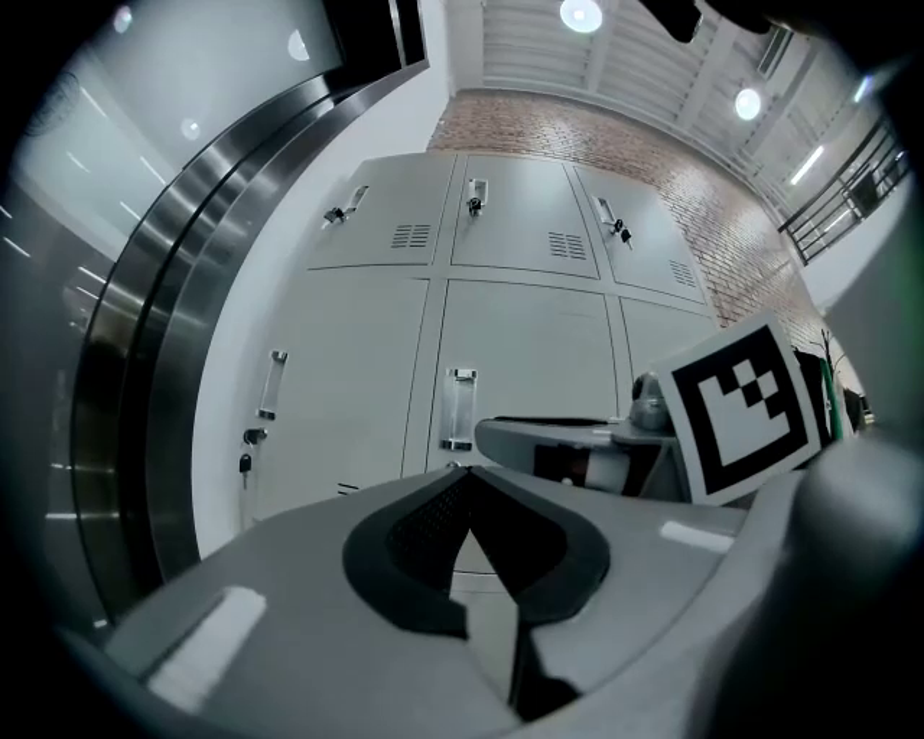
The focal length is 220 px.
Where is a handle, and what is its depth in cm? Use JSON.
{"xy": [456, 425], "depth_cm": 27.1}
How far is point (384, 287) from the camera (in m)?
0.33
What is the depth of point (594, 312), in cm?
31.0
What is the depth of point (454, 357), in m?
0.30
